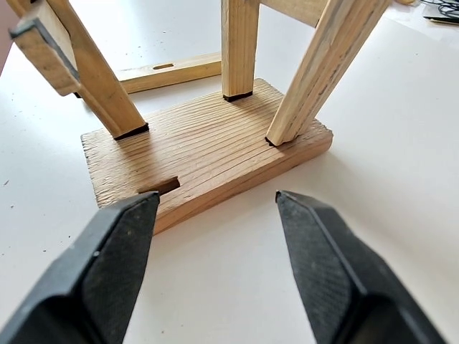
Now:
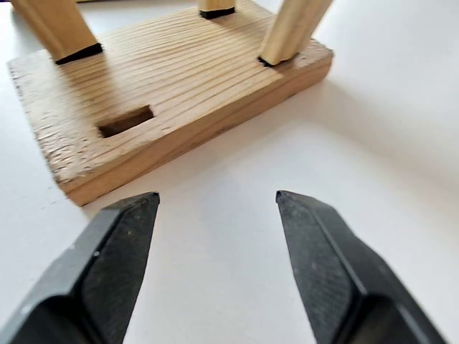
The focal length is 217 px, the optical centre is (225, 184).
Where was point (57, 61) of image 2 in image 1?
[115, 138]
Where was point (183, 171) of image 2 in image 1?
[198, 228]
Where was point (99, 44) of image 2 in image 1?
[146, 124]
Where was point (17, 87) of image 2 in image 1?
[86, 157]
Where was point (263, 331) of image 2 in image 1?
out of view
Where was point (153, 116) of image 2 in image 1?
[179, 186]
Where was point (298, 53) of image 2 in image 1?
[300, 135]
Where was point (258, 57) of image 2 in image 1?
[265, 137]
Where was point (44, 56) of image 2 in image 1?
[107, 133]
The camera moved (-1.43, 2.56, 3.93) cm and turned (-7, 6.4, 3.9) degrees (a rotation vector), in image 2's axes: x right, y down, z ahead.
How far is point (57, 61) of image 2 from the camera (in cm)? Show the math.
In image 1: (115, 138)
Lens distortion: small
Without the rotation = (115, 138) rotated by (7, -6.4, -3.9) degrees = (74, 115)
Shift in y = 115 - 61 = 54 px
Pixels from centre = 115 - 184 = -69 px
Depth = (focal length * move down - pixels from centre * move ahead) / shift = (217 * 2.56 - (-69) * 3.93) / 54 = (555.52 - (-271.17)) / 54 = 826.69 / 54 = 15.3 cm
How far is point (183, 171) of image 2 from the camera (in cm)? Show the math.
In image 1: (198, 228)
Lens distortion: small
Without the rotation = (198, 228) rotated by (7, -6.4, -3.9) degrees = (176, 204)
Shift in y = 204 - 171 = 33 px
Pixels from centre = 204 - 184 = 20 px
Depth = (focal length * move down - pixels from centre * move ahead) / shift = (217 * 2.56 - 20 * 3.93) / 33 = (555.52 - 78.6) / 33 = 476.92 / 33 = 14.5 cm
